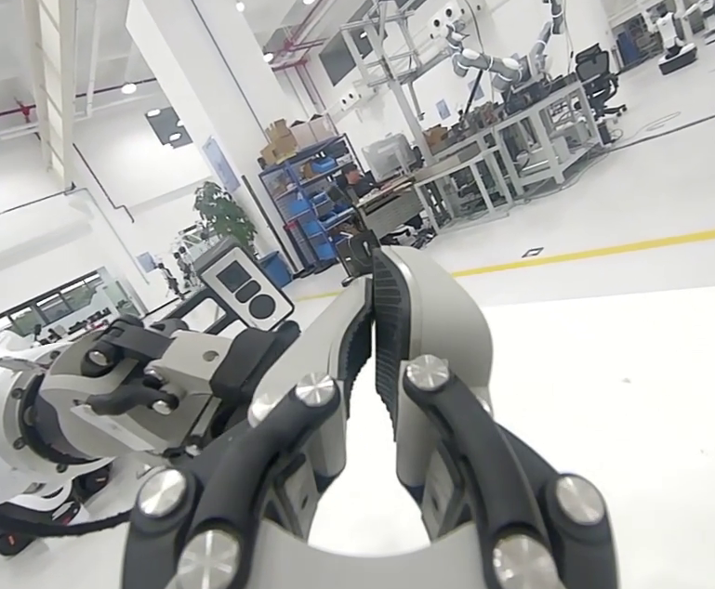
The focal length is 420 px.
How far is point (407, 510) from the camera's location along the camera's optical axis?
1.322ft

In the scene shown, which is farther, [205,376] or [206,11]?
[206,11]

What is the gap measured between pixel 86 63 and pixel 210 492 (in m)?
7.968

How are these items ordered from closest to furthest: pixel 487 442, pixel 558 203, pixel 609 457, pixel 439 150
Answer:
pixel 487 442 → pixel 609 457 → pixel 558 203 → pixel 439 150

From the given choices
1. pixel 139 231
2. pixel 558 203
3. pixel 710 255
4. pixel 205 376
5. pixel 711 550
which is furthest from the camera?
pixel 139 231

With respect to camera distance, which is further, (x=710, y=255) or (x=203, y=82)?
(x=203, y=82)

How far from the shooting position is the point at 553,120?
12.604 feet

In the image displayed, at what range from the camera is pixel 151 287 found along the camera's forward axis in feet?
23.975

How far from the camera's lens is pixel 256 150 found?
4.685 metres

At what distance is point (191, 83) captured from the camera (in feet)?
14.268

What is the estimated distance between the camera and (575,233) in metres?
2.603

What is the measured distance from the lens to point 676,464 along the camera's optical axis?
31.1 centimetres

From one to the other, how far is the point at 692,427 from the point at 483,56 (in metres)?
3.709

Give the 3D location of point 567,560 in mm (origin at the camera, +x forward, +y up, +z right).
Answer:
(61, -38, 30)

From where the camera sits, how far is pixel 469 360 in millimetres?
100

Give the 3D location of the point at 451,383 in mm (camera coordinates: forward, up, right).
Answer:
(87, -18, 20)

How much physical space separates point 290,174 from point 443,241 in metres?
1.938

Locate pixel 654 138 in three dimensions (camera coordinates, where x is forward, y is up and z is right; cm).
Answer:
(345.6, 136.5, 259.1)

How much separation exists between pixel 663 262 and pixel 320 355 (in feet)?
7.404

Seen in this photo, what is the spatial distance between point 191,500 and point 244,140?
5.048 m

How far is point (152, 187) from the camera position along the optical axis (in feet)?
23.750

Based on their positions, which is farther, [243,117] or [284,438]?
[243,117]
